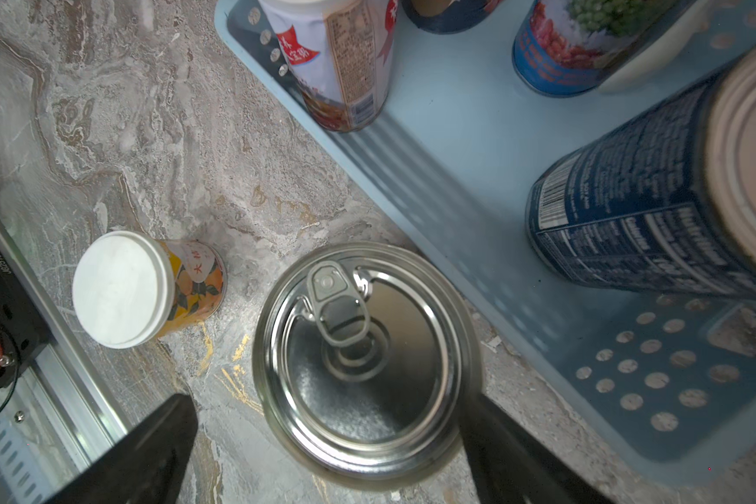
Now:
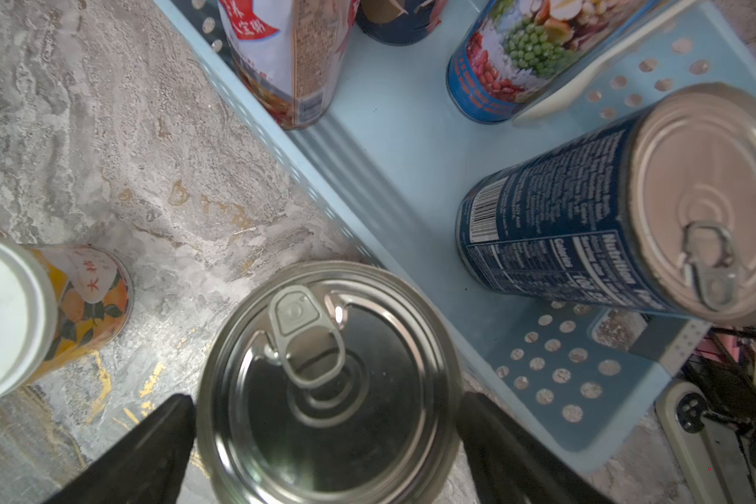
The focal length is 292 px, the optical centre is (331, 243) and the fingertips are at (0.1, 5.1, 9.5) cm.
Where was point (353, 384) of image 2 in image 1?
[377, 349]
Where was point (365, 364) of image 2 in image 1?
[388, 332]
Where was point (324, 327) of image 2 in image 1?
[351, 297]
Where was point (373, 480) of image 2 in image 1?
[394, 434]
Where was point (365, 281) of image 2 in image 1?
[389, 259]
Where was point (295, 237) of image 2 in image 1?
[354, 229]
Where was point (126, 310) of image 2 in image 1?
[221, 290]
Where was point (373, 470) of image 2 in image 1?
[395, 426]
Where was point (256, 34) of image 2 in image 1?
[303, 58]
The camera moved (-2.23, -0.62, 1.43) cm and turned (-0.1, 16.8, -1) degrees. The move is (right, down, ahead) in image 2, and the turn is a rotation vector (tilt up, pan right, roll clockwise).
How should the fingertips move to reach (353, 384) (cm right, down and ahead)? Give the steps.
In image 1: (377, 349)
Lens distortion: small
Corrected for the turn = (377, 349) rotated by (0.1, -16.8, 1) degrees = (289, 348)
Disparity in x = 289 - 353 = -64 px
Pixels from centre = 289 - 331 = -42 px
Depth = (focal length · move right - pixels from centre · move ahead) / disparity = (292 · (-2.23) - (-42) · 1.43) / (-64) = (-651.16 - (-60.06)) / (-64) = -591.1 / (-64) = 9.2 cm
Right of the camera ≈ 0.7 cm
Down from the camera ≈ 4.2 cm
From the fingertips = (right, down, depth) - fingertips = (0.7, 4.2, 9.2) - (0.1, 5.1, 9.5) = (0.6, -0.9, -0.3) cm
Between the fingers? yes
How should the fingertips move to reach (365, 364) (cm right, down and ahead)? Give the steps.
In image 1: (388, 332)
Lens distortion: small
Corrected for the turn = (388, 332) rotated by (0.1, -16.8, 1) degrees = (300, 331)
Disparity in x = 300 - 365 = -65 px
Pixels from centre = 300 - 331 = -31 px
Depth = (focal length · move right - pixels from centre · move ahead) / disparity = (292 · (-2.23) - (-31) · 1.43) / (-65) = (-651.16 - (-44.33)) / (-65) = -606.83 / (-65) = 9.3 cm
Right of the camera ≈ 1.1 cm
Down from the camera ≈ 3.6 cm
From the fingertips = (right, down, depth) - fingertips = (1.1, 3.6, 9.3) - (0.1, 5.1, 9.5) = (1.0, -1.5, -0.2) cm
Between the fingers? maybe
